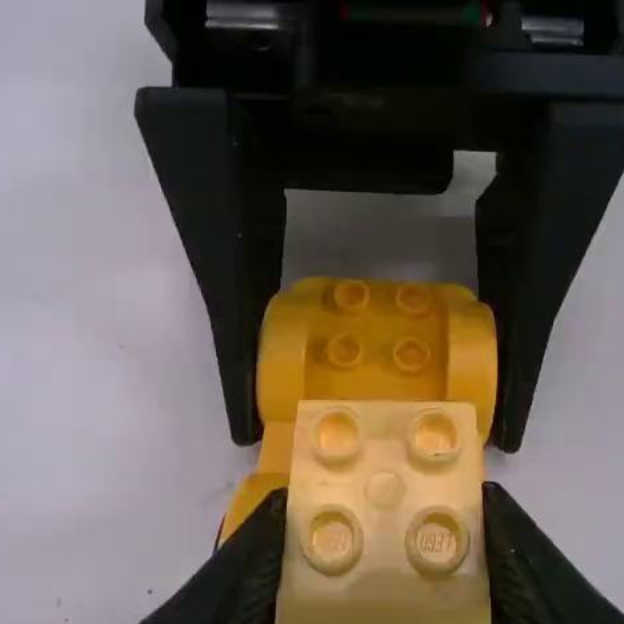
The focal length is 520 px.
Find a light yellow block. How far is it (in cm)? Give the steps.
Pixel: (386, 539)
Endpoints: (287, 520), (482, 520)
Size in pixels = 482 - 287 = 195 px
True size ≈ 3.1 cm
Depth = focal length · true size / size in pixels = 520 · 3.1 / 195 = 8.3 cm
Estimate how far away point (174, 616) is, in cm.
5.5
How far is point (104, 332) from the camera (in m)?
0.157
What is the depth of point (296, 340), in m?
0.119
